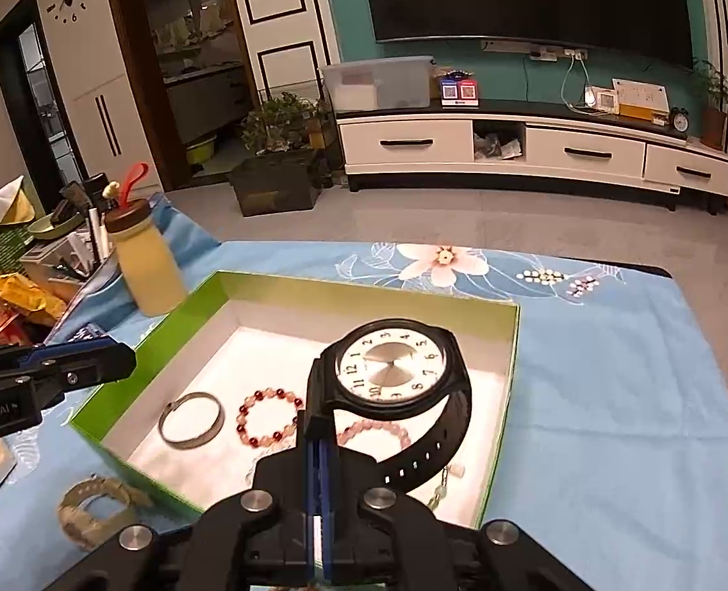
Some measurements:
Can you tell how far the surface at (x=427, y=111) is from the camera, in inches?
approx. 61.9 in
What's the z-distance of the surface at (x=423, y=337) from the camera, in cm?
approx. 11.8 cm
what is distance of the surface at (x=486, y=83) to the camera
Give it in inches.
approx. 67.8 in
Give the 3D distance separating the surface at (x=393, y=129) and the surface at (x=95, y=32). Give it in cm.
approx. 220.8 cm
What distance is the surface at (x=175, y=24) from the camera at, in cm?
approx. 305.8 cm
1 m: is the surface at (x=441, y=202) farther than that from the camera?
yep
